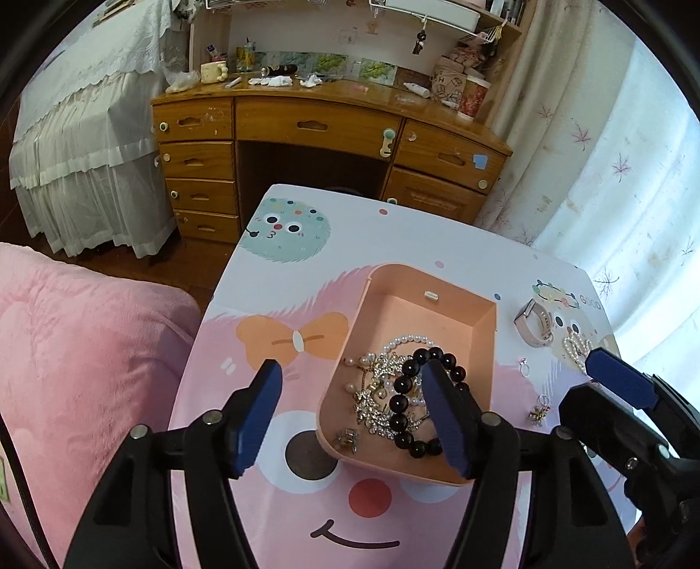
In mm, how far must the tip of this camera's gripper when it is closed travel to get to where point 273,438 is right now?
108

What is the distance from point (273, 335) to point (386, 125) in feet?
2.161

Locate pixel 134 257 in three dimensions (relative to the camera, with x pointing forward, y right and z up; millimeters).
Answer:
(990, -1038, 191)

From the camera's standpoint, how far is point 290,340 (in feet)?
0.772

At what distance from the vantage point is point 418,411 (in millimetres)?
210

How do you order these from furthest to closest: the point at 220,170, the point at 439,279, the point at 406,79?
the point at 406,79
the point at 220,170
the point at 439,279

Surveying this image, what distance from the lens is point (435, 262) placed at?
1.077 feet

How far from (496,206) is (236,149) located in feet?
2.787

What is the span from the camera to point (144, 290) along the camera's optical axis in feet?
1.264

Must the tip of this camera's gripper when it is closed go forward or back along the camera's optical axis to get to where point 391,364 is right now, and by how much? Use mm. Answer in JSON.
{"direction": "forward", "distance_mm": 91}

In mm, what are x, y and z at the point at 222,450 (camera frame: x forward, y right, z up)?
(61, -36, -44)

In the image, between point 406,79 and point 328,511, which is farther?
point 406,79

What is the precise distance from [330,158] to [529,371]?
30.31 inches

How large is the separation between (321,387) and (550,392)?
10.57 inches

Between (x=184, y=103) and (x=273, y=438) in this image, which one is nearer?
(x=273, y=438)

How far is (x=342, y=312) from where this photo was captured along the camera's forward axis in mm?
263

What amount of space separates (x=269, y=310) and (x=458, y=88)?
1081 mm

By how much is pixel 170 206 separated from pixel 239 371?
1142mm

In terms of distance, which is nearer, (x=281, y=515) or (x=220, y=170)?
(x=281, y=515)

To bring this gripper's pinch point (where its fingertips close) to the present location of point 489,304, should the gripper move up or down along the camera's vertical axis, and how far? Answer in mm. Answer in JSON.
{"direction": "up", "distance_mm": 27}

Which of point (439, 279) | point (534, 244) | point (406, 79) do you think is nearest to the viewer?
point (439, 279)

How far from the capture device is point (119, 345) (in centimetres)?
30.9

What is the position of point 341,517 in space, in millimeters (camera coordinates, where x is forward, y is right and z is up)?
(153, -5, -166)

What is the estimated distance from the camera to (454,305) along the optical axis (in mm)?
261

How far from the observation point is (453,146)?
2.108ft

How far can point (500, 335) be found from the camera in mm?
278

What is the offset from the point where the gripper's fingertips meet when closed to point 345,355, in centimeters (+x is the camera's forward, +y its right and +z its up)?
(7.3, -0.2, -1.0)
